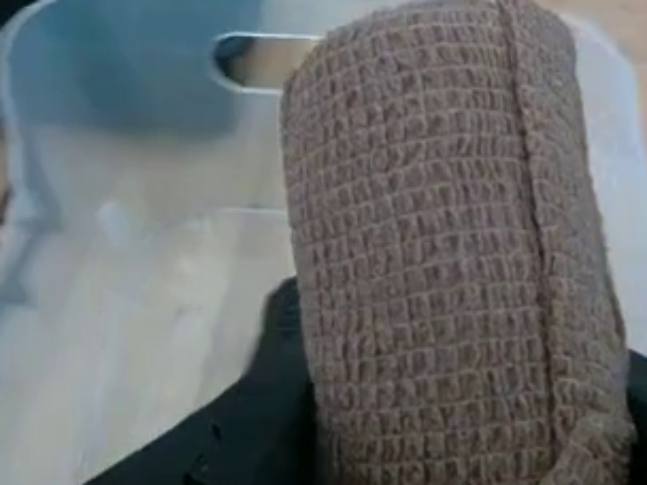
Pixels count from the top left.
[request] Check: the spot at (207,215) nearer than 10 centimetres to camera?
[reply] no
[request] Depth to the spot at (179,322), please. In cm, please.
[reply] ~20.3 centimetres
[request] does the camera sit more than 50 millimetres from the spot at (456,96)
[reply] yes
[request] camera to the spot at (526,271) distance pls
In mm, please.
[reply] ~74 millimetres
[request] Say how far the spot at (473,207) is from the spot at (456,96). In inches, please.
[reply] ~0.5 inches
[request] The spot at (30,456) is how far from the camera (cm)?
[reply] ~18.6 centimetres
